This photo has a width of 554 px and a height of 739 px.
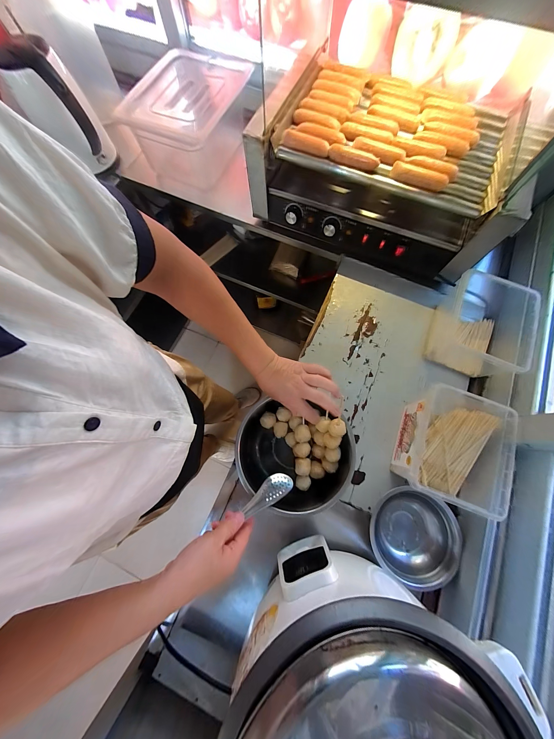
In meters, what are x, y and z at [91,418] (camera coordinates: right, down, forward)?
(-0.160, 0.043, 0.206)

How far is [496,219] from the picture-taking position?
18.08 inches

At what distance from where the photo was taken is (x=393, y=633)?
0.803 ft

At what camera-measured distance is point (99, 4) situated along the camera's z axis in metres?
0.798

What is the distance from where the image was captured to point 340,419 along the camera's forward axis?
0.457 metres

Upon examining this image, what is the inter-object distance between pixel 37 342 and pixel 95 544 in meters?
0.277

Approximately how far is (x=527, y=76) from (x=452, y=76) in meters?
0.159

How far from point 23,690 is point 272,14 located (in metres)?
1.381

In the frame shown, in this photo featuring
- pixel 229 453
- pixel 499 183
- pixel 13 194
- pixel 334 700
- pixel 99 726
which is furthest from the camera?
pixel 229 453

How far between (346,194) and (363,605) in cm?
79.7

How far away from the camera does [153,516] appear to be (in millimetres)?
495

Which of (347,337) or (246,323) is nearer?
(246,323)

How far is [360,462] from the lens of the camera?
0.523 meters

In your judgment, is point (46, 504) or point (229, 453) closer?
point (46, 504)

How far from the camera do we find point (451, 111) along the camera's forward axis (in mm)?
545

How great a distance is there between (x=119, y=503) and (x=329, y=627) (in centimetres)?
25.3

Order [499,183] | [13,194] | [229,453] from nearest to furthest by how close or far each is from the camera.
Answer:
[13,194]
[499,183]
[229,453]

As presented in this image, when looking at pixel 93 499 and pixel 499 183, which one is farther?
pixel 499 183

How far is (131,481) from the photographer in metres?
0.253

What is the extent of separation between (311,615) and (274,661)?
0.053 metres

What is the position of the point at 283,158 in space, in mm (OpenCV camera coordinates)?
(15, -490, 555)

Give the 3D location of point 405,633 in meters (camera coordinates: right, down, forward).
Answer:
(0.134, 0.277, 0.249)

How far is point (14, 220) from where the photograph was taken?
0.553ft
